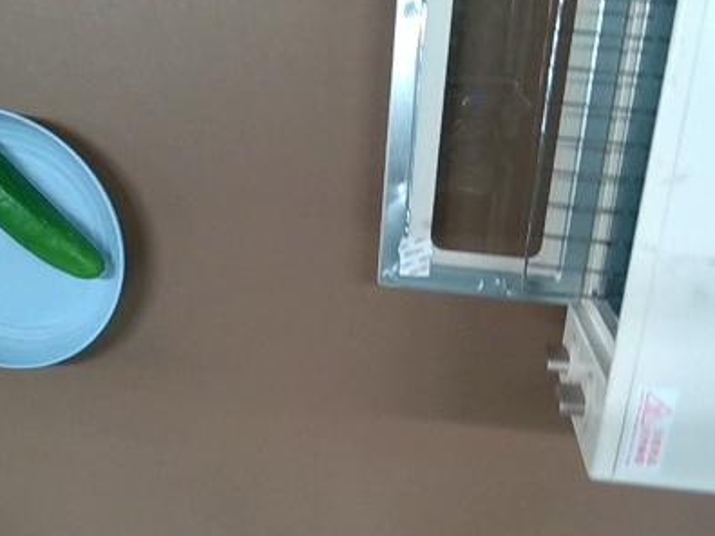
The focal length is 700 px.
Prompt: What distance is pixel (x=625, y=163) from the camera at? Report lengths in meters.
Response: Around 0.515 m.

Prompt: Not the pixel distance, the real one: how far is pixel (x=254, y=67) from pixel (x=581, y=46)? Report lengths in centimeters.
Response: My estimate is 25.4 cm.

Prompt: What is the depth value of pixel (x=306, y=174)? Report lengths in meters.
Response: Somewhere near 0.592 m.

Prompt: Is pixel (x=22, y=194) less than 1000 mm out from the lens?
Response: yes

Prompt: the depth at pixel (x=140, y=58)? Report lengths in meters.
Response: That's 0.585 m.

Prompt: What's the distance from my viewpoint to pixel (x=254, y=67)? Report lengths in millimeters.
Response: Its depth is about 576 mm.

